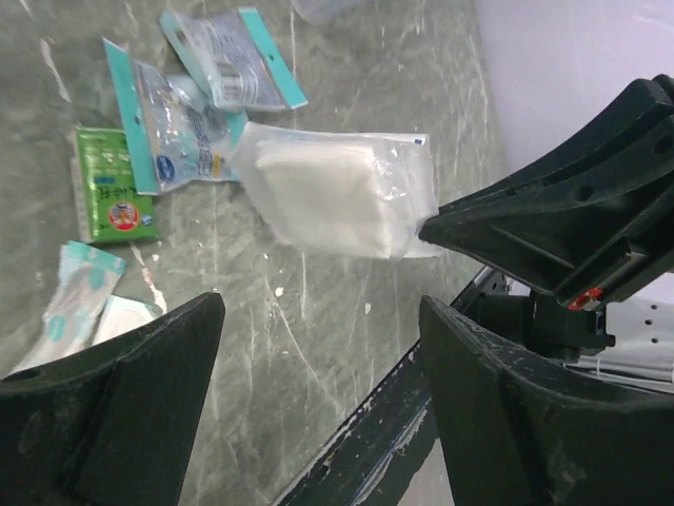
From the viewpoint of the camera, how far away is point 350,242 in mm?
219

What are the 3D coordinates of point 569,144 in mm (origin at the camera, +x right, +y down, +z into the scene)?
(113, -54, 199)

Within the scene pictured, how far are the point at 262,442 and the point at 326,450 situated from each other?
0.070 meters

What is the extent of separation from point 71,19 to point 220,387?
0.229 metres

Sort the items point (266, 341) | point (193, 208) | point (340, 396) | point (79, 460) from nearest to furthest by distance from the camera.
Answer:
point (79, 460) < point (193, 208) < point (266, 341) < point (340, 396)

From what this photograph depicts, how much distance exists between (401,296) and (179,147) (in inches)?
10.48

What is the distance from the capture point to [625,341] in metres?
0.417

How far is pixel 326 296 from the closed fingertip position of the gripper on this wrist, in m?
0.199

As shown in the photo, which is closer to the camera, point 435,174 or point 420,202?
point 420,202

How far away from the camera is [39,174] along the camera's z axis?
204 millimetres

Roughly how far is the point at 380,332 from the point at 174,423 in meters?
0.306

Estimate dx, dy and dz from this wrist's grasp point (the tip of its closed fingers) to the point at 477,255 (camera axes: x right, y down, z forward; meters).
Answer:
(0.075, -0.019, 0.073)

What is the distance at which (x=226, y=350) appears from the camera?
0.276 metres

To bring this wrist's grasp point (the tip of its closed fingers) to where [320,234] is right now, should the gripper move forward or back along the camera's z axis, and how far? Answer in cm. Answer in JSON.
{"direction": "forward", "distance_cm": 7.2}

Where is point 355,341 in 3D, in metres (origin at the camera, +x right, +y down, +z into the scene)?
(0.018, 0.077, 0.373)

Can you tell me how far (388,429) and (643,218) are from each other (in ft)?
0.979

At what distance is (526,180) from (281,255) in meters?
0.179

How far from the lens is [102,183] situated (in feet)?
0.673

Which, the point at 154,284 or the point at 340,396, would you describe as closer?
the point at 154,284

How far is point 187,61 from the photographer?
0.811 feet

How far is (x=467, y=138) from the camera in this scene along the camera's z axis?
56.3 cm

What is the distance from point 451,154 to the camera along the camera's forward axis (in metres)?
0.526

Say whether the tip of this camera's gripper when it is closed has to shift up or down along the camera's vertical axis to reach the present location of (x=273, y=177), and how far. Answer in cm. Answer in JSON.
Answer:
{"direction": "up", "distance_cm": 5.7}

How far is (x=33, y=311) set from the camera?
199mm

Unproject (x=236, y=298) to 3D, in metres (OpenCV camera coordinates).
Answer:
(-0.068, 0.030, 0.284)

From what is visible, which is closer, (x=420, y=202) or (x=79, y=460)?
(x=79, y=460)

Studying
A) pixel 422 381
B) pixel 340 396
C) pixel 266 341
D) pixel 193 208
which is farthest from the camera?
pixel 422 381
